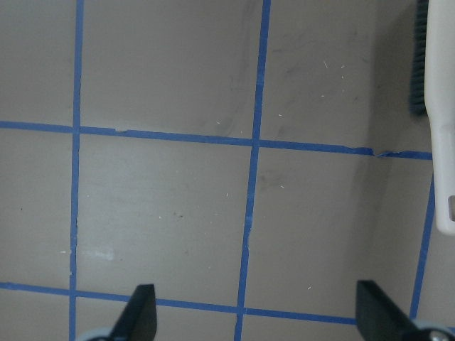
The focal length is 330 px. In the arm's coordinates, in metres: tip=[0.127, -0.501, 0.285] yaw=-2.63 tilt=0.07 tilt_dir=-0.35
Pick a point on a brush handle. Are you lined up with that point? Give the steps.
Brush handle: at (439, 50)
Spot straight below the gripper: (250, 203)
Offset right in the image ≈ 0.211 m
Offset up in the image ≈ 0.176 m
Image right, in the arm's axes = (cos(yaw), sin(yaw)) = (cos(-2.63), sin(-2.63)) = (-0.872, -0.490)
Image up, in the arm's axes = (-sin(yaw), cos(yaw)) = (0.490, -0.872)
Move = offset right × image right + offset up × image up = 0.211 × (-0.872, -0.490) + 0.176 × (0.490, -0.872) = (-0.098, -0.257) m
New position = tip + move = (0.127, -0.501) + (-0.098, -0.257) = (0.029, -0.758) m
Length of the move = √((-0.098)² + (-0.257)²) = 0.275 m
Lined up (within 0.02 m)? 0.275 ≥ 0.02, so no
